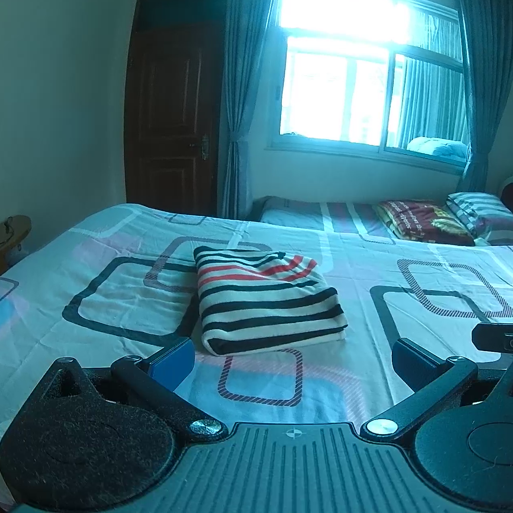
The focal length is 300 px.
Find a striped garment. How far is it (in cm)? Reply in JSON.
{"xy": [268, 301], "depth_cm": 46.7}
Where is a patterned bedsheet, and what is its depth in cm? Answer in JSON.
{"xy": [375, 271], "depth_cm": 67.8}
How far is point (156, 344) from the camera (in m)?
0.425
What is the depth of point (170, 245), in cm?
71.0
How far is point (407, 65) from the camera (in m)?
1.911
